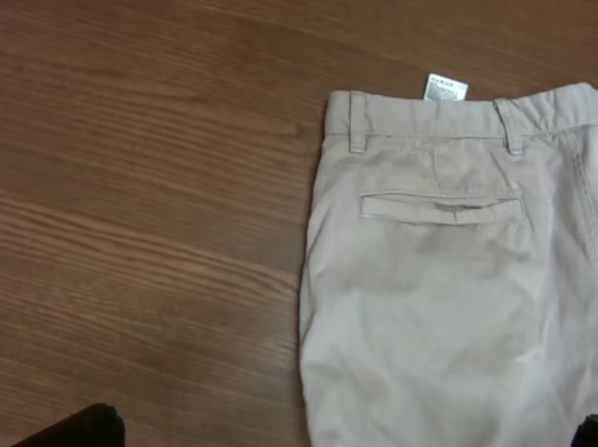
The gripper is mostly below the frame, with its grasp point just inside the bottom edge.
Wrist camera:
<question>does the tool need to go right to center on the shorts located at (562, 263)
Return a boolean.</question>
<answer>True</answer>
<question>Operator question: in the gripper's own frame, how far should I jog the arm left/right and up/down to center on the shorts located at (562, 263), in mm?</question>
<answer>Right: 185mm, down: 111mm</answer>
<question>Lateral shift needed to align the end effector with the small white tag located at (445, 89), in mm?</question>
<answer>Right: 85mm</answer>
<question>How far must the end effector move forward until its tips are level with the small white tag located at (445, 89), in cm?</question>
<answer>Approx. 38.6cm</answer>
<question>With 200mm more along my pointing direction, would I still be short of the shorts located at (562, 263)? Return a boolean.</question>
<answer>True</answer>
